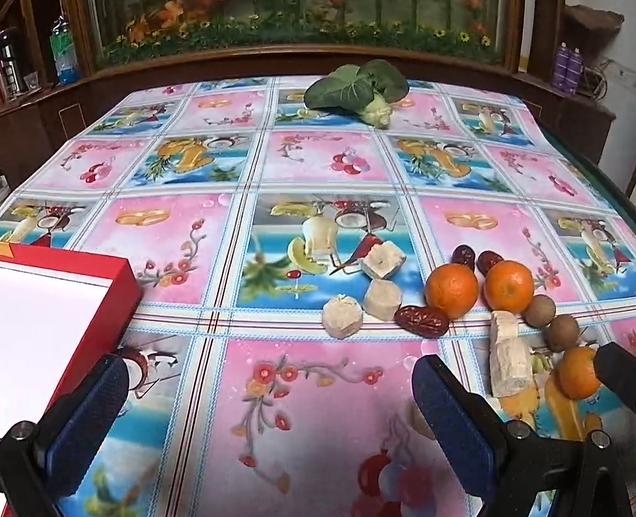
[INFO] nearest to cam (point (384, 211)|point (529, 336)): point (529, 336)
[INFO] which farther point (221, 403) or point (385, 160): point (385, 160)
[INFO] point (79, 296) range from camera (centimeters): 18.6
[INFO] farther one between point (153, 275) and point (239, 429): point (153, 275)
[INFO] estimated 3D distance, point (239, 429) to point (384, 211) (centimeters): 20.1
